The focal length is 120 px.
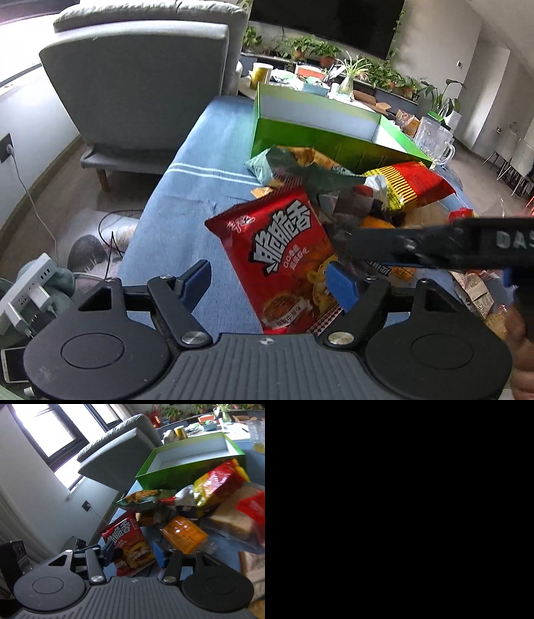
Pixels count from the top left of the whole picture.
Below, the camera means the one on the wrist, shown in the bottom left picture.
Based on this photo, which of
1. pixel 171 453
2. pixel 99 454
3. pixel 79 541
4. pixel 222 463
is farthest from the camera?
pixel 79 541

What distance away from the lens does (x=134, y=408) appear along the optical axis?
5.938 feet

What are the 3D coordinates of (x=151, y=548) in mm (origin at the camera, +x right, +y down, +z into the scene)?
(33, 63, 219)

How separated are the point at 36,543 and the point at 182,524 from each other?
90.6cm

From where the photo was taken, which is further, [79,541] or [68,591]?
[79,541]

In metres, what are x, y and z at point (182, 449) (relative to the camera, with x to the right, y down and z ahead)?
(0.171, -0.228, 0.366)

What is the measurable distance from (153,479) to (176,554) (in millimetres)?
232

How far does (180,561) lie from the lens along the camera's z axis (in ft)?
0.243

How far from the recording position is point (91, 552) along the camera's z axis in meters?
0.088

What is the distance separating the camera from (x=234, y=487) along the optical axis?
0.127 meters

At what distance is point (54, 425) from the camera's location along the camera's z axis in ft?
3.033

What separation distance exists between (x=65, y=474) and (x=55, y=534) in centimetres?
63.3

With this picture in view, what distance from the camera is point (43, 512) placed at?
30.70 inches

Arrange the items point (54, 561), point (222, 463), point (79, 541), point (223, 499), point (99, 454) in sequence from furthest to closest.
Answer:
point (79, 541), point (99, 454), point (222, 463), point (223, 499), point (54, 561)

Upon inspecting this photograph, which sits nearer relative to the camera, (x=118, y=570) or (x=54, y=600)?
(x=54, y=600)

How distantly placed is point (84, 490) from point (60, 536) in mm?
531

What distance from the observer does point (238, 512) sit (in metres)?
0.136

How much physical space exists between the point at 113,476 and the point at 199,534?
31.21 inches

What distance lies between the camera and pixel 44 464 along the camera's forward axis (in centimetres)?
80.9

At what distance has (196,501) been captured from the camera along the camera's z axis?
182mm

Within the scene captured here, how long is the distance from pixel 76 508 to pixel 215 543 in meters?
1.130

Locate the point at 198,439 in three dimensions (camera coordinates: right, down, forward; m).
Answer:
(0.214, -0.247, 0.312)

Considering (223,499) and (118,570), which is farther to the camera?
(118,570)
